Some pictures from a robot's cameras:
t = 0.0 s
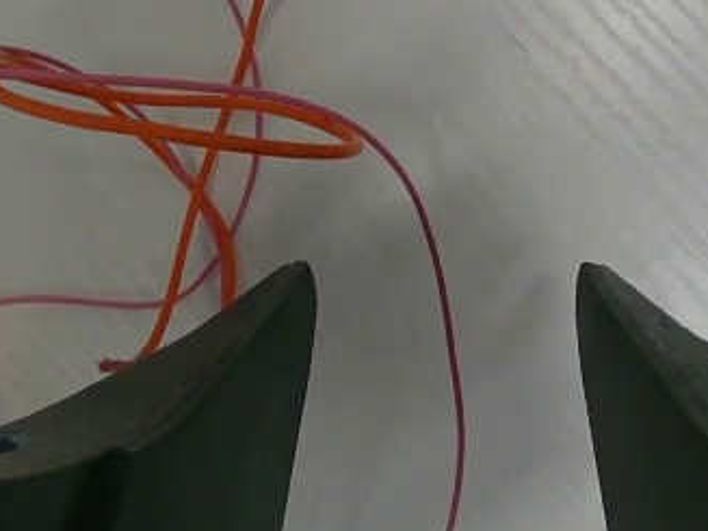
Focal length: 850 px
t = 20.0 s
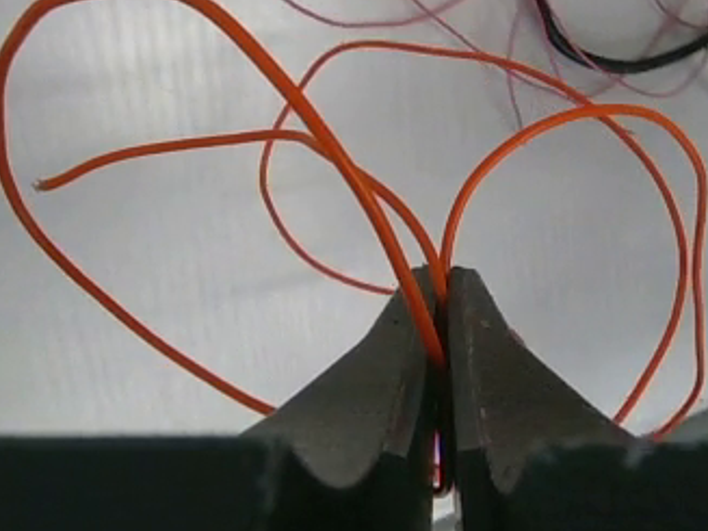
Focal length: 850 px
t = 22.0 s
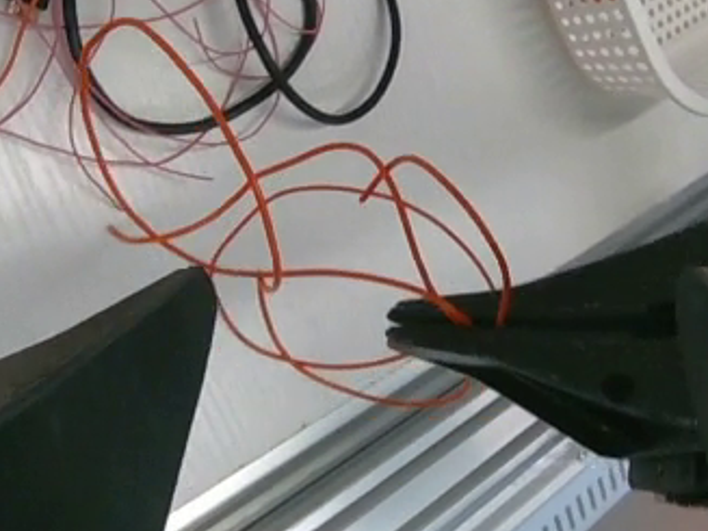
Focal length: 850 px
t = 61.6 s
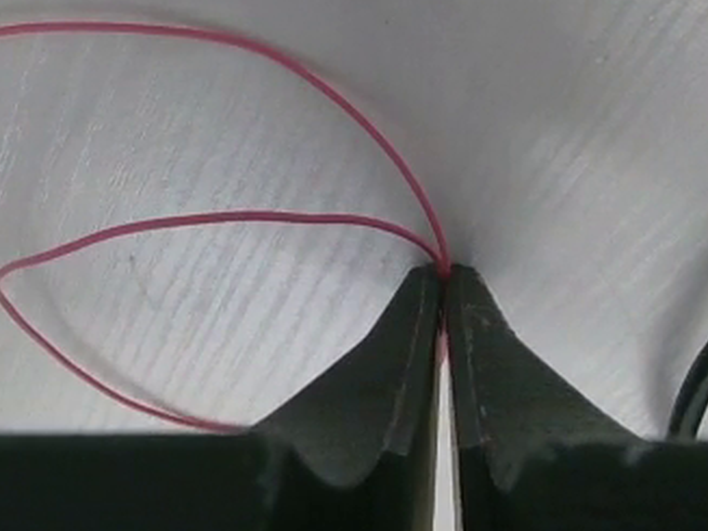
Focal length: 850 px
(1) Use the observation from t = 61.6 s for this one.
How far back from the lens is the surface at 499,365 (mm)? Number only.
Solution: 98
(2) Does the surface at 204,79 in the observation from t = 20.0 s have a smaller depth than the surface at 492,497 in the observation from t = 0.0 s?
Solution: no
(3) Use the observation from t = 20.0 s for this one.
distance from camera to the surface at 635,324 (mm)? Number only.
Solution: 358
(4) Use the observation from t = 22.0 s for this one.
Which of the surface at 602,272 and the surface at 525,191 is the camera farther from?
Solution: surface at 525,191
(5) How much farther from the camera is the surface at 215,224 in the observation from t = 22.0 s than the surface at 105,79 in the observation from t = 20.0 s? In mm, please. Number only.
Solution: 158
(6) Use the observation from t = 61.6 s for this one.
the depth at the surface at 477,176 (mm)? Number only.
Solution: 135
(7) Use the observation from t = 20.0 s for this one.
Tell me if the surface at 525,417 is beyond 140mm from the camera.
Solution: no
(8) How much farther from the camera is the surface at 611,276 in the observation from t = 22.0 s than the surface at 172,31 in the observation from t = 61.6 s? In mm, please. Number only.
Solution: 85
